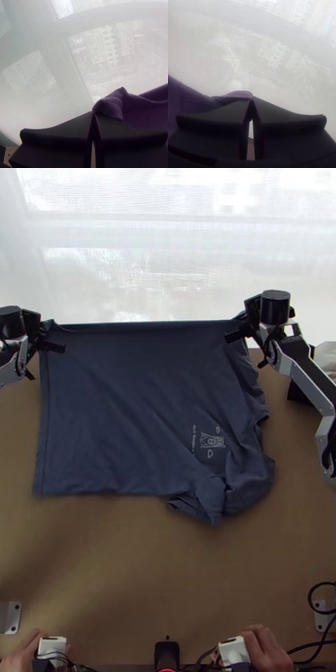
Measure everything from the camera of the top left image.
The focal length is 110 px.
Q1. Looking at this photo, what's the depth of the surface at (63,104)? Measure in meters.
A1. approx. 0.408m

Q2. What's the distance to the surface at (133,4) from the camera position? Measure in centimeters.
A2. approx. 23.6cm

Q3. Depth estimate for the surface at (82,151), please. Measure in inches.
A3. approx. 1.5in

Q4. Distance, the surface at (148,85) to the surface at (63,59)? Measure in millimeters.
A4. approx. 327mm

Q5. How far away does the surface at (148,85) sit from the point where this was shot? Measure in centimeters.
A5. approx. 36.7cm

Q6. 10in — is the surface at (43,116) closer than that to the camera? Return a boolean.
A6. false

